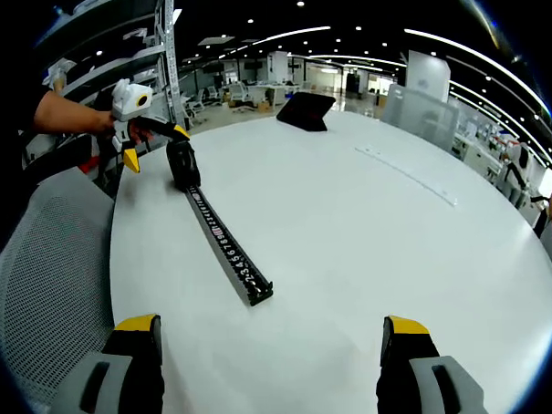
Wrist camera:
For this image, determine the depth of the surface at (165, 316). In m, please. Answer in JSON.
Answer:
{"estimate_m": 0.14}
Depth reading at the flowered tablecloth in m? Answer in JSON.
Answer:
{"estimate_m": null}
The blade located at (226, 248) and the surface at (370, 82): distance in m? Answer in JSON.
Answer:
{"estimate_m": 6.41}
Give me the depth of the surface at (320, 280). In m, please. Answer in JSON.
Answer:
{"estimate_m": 0.18}
